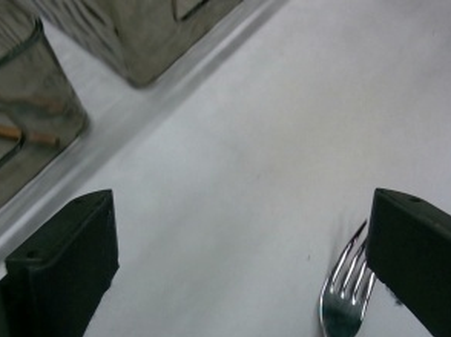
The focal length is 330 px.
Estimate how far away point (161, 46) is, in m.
0.194
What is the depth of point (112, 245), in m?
0.094
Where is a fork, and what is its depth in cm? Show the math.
Position in the image: (345, 291)
Edge pixels: (322, 288), (367, 302)
Size in the image = sqrt((367 - 322)**2 + (302 - 288)**2) = 47 px
Actual size ~ 2.5 cm
Distance = focal length * actual size / size in the image = 330 * 2.5 / 47 = 17.6 cm
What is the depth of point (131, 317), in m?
0.169
